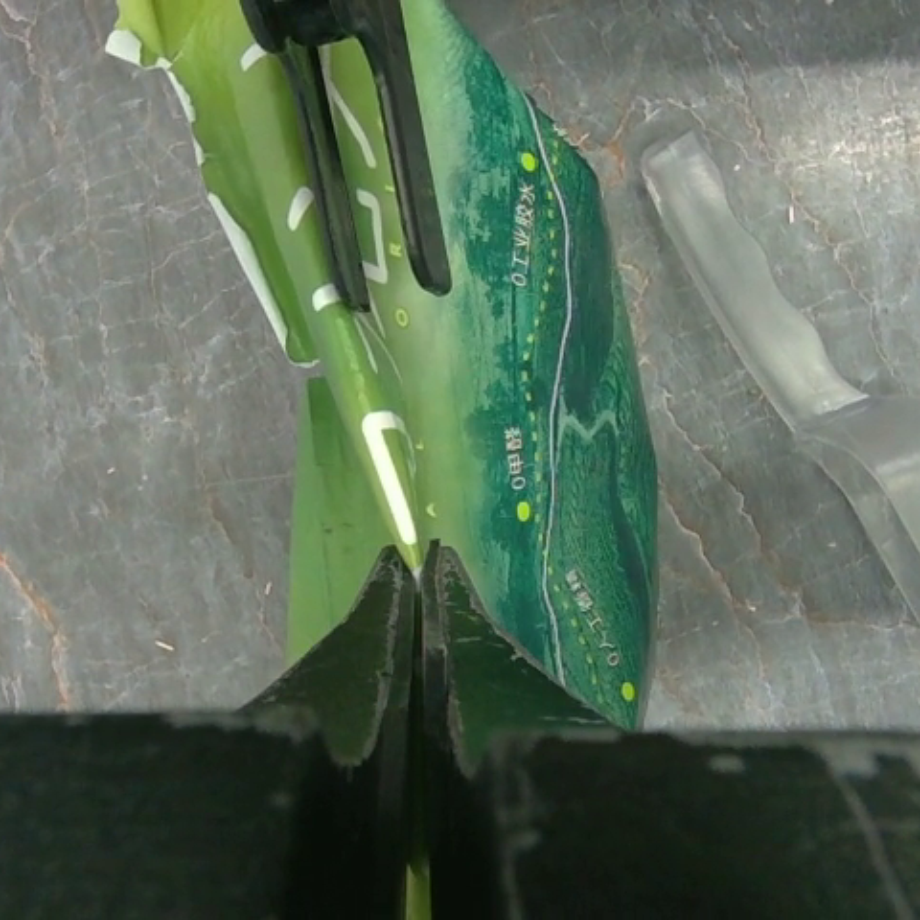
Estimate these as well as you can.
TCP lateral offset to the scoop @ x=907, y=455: 14.6 cm right
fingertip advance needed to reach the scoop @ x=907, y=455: 8.0 cm
